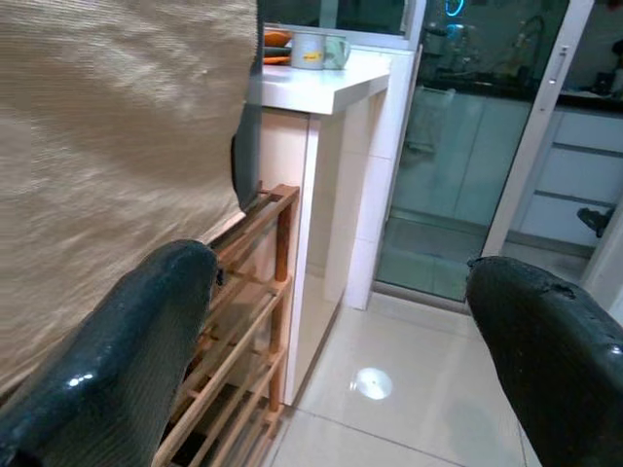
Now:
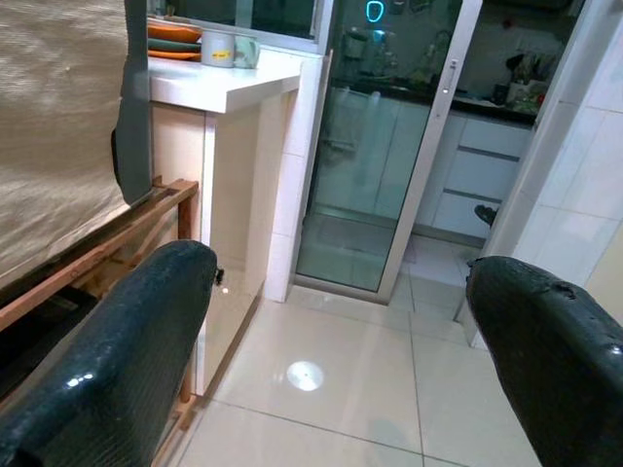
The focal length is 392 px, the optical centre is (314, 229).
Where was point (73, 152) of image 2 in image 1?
[201, 159]
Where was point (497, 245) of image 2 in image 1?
[611, 255]
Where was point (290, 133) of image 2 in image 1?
[377, 135]
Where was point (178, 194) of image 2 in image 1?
[282, 199]
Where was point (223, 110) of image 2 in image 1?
[329, 111]
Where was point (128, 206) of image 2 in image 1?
[243, 214]
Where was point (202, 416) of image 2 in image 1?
[289, 426]
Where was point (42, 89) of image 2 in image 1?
[182, 95]
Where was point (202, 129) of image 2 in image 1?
[305, 132]
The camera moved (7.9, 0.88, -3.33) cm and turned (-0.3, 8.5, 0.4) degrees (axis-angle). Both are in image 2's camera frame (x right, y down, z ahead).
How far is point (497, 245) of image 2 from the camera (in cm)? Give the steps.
Same point in image 1: (611, 255)
Lens distortion: small
Without the rotation = (611, 255) rotated by (0.3, -8.5, -0.4) degrees = (528, 249)
Disparity in x = 528 - 497 = 31 px
Pixels from centre = 528 - 314 = 214 px
Depth = (focal length * move right - pixels from centre * move ahead) / disparity = (392 * 7.9 - 214 * (-3.33)) / 31 = (3096.8 - (-712.62)) / 31 = 3809.42 / 31 = 122.9 cm
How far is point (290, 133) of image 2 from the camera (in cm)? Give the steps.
Same point in image 1: (377, 135)
Lens distortion: small
Without the rotation = (377, 135) rotated by (0.3, -8.5, -0.4) degrees = (318, 134)
Disparity in x = 318 - 290 = 28 px
Pixels from centre = 318 - 314 = 4 px
Depth = (focal length * move right - pixels from centre * move ahead) / disparity = (392 * 7.9 - 4 * (-3.33)) / 28 = (3096.8 - (-13.32)) / 28 = 3110.12 / 28 = 111.1 cm
